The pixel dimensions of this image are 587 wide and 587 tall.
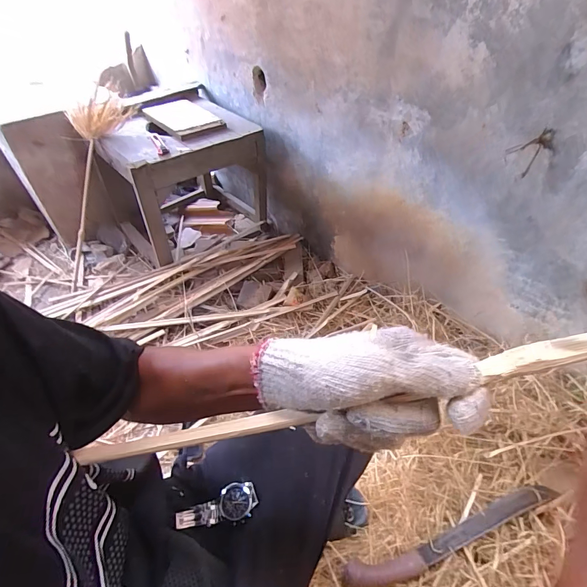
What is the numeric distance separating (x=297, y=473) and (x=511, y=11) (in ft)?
2.53

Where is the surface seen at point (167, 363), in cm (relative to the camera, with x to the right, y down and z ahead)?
(-12.1, 6.7, 34.3)

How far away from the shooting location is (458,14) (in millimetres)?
643

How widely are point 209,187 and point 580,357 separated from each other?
1692mm

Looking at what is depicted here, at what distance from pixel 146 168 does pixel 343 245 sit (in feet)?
2.18

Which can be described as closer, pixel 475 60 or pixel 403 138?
pixel 475 60

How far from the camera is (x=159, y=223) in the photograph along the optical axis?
3.837 ft

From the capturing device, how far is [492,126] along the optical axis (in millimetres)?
695

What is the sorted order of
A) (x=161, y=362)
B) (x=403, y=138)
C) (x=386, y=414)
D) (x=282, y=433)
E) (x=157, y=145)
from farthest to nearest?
(x=157, y=145), (x=403, y=138), (x=282, y=433), (x=161, y=362), (x=386, y=414)

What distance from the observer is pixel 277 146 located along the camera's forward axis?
1.25 metres

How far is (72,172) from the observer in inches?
52.98

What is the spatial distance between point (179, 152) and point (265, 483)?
3.156 ft

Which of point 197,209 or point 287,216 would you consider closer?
point 287,216

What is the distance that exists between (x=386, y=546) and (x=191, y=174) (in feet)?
3.45

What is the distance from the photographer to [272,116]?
1.21 m

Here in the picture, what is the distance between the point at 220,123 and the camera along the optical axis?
1213 mm

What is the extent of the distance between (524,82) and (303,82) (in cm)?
61.2

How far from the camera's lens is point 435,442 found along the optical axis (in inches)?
30.85

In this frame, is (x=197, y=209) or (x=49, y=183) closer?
(x=49, y=183)

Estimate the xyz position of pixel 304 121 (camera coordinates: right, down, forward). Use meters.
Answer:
(0.035, -0.534, 1.109)

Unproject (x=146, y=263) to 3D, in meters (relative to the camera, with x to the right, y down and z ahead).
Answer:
(-0.560, -0.115, 1.361)

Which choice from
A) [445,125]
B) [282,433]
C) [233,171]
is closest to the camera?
[282,433]

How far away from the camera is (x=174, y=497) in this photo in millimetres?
420
